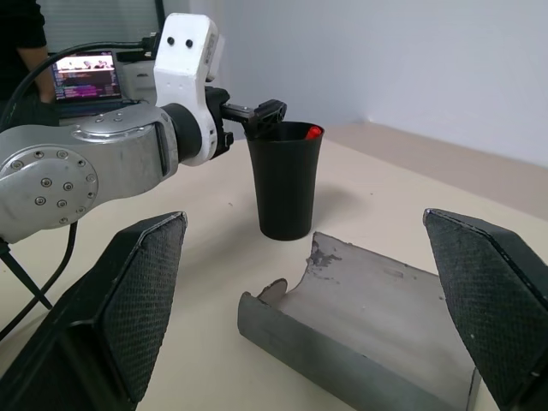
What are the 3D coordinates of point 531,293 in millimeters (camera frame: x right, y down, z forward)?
(47, 16, 60)

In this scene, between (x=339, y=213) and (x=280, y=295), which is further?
(x=339, y=213)

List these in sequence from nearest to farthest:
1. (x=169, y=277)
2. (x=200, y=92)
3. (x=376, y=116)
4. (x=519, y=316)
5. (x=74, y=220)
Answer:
(x=519, y=316) → (x=169, y=277) → (x=74, y=220) → (x=200, y=92) → (x=376, y=116)

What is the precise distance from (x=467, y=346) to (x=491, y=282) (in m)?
0.019

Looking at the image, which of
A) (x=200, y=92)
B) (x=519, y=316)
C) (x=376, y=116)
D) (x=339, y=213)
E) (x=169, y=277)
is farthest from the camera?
(x=376, y=116)

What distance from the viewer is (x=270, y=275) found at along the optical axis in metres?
0.326

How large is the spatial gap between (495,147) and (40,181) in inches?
27.38

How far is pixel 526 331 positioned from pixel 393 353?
0.198 metres

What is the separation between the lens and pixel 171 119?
0.833 ft

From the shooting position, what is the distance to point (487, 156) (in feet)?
2.008

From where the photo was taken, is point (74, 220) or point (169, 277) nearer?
point (169, 277)

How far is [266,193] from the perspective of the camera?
35.4 centimetres

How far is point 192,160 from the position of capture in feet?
0.947

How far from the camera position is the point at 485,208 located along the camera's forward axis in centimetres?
42.6

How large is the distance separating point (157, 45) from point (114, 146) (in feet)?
0.343

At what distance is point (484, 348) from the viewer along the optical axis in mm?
73

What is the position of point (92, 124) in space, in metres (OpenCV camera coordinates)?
(-0.117, -0.053, 0.223)

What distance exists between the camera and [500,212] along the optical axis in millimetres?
415

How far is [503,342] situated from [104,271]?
79mm

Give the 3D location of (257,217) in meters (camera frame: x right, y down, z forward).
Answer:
(-0.017, 0.015, 0.433)

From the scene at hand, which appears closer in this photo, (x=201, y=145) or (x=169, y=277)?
(x=169, y=277)

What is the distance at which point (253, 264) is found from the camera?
34.3 cm

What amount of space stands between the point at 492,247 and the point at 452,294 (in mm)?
20
